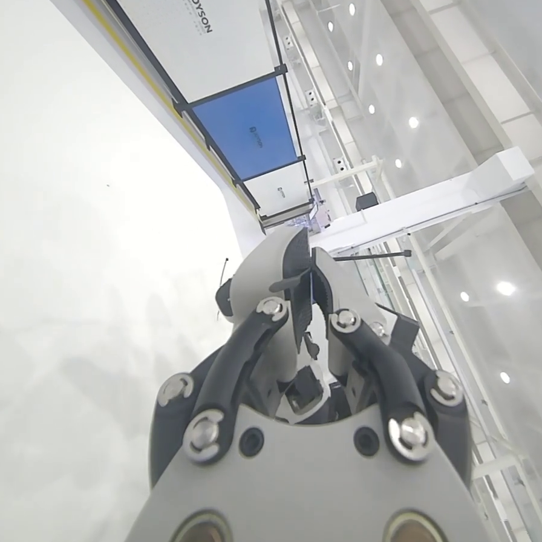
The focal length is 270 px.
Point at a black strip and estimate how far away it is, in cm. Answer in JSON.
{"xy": [277, 71], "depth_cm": 185.9}
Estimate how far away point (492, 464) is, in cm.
396.9
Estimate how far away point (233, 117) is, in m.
2.039
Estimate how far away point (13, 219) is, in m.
0.180
